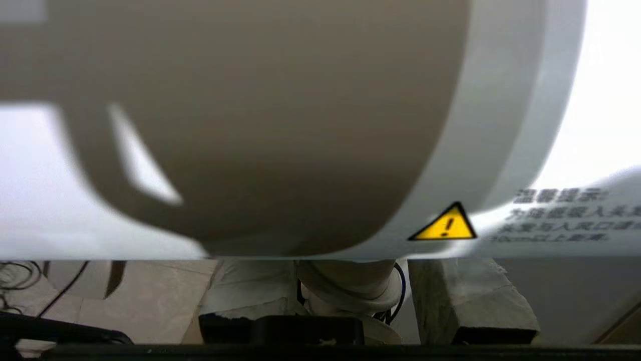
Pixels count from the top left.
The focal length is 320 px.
Looking through the camera, the spot at pixel column 170, row 310 is about 1.30m away.
The camera's distance to the spot at pixel column 160, row 277 comes out to 1.23m.
The spot at pixel column 154, row 270 and the spot at pixel column 135, row 285 are 0.10m apart.
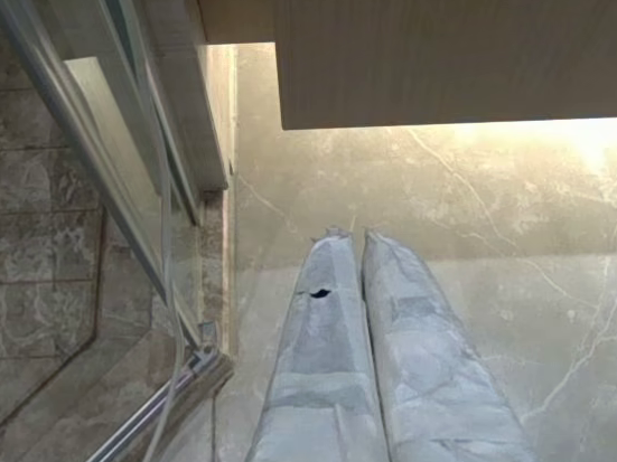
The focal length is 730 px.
Looking through the camera, the spot at pixel column 87, row 86 is about 0.32m away.
The camera's distance to the spot at pixel column 522, row 244 comes out to 0.75m.
The spot at pixel column 461, row 218 and the spot at pixel column 522, row 244 are 0.07m apart.
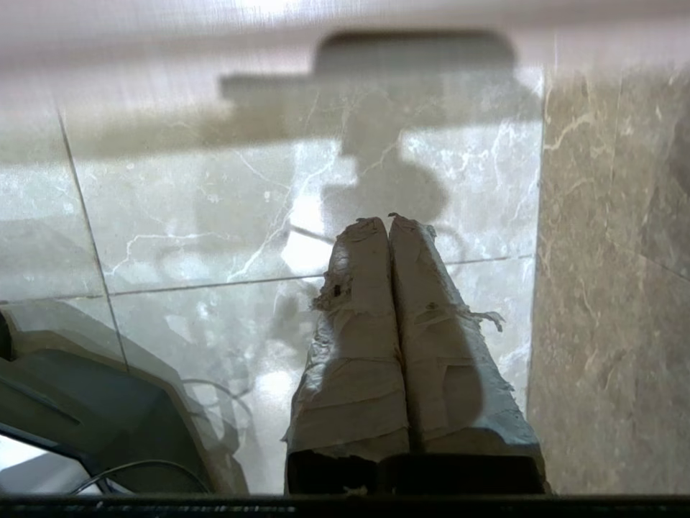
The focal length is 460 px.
Looking through the camera, the spot at pixel column 530, row 51 is about 0.54m away.
The camera's distance to the spot at pixel column 606, row 405 comes out to 0.49m.
The spot at pixel column 530, row 51 and the spot at pixel column 606, row 405 are 0.41m apart.
